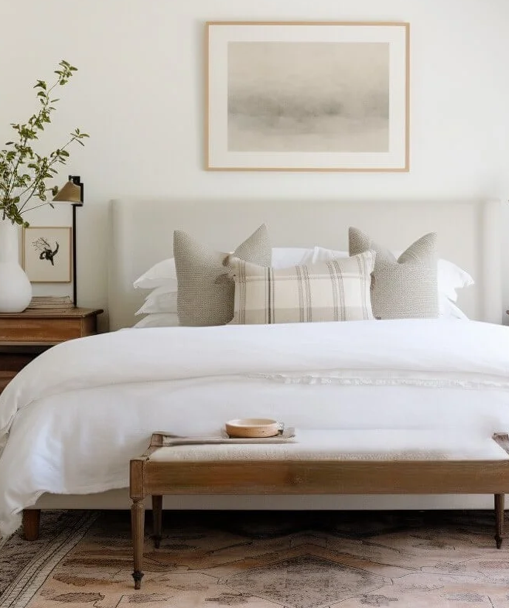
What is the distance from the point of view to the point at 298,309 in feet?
11.6

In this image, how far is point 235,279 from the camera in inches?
146

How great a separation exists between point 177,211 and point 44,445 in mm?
2352

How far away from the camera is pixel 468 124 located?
15.9 feet

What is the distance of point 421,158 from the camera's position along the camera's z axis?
4851 millimetres

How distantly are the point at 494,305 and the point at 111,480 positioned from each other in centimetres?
283

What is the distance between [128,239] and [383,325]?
7.08ft

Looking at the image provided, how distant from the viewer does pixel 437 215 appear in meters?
4.74

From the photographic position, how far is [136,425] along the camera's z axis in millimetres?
2633

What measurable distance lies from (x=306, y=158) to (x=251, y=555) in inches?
109

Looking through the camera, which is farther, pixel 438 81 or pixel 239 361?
pixel 438 81

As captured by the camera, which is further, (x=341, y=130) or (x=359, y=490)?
(x=341, y=130)

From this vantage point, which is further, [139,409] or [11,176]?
[11,176]

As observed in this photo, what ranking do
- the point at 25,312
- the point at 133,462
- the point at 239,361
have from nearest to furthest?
the point at 133,462, the point at 239,361, the point at 25,312

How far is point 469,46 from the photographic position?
4.82 metres

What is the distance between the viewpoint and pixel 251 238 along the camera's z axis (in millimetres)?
4215

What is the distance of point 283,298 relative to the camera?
11.7 feet

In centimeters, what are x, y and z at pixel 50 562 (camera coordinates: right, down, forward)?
(-62, 78, 256)

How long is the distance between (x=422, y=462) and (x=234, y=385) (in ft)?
2.18

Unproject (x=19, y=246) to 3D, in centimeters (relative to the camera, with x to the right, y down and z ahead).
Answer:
(-137, -34, 489)

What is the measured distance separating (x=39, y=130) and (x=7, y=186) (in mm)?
416

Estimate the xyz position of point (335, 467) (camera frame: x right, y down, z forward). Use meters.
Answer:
(0.22, 0.44, 2.28)

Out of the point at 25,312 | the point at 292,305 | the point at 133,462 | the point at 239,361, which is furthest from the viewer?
the point at 25,312
